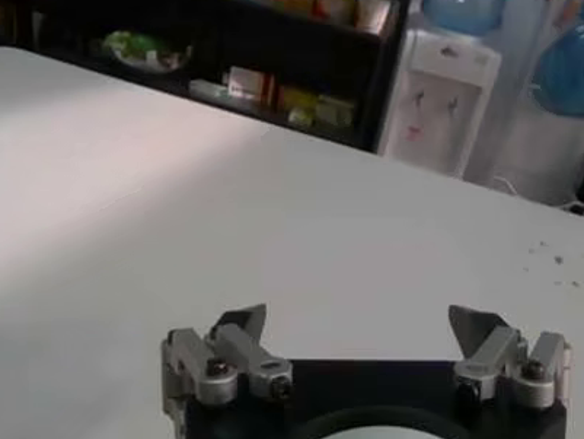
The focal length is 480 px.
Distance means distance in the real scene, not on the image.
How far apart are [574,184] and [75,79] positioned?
177.2cm

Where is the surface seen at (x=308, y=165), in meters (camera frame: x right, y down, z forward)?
(0.021, -0.067, 0.590)

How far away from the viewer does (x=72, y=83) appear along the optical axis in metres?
0.706

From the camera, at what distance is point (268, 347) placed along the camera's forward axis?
31.5cm

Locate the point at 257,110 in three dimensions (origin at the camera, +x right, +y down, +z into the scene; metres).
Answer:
(-0.131, -0.421, 1.843)

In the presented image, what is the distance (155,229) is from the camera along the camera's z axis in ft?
1.359

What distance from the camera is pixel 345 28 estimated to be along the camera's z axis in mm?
1564

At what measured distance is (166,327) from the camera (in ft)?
1.044

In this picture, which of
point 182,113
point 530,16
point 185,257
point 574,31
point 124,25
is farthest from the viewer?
point 124,25

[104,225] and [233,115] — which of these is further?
[233,115]

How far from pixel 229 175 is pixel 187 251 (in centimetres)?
15.5

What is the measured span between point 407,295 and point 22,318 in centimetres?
27.0

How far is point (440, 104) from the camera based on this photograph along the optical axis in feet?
4.831

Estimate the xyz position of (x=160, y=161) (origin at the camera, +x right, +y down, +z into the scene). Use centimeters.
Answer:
(-14.2, -6.4, 53.4)

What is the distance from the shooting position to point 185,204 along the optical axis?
0.460 meters

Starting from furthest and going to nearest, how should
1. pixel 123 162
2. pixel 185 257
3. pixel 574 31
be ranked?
pixel 574 31
pixel 123 162
pixel 185 257

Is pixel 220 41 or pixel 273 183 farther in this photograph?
pixel 220 41

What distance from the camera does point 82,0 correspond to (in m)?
2.126

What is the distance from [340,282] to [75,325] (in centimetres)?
19.1

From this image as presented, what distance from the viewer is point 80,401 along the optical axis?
0.865 feet

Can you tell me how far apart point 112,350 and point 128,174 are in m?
0.241

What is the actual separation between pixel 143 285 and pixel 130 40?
1790 mm

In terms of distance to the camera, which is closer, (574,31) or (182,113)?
(182,113)
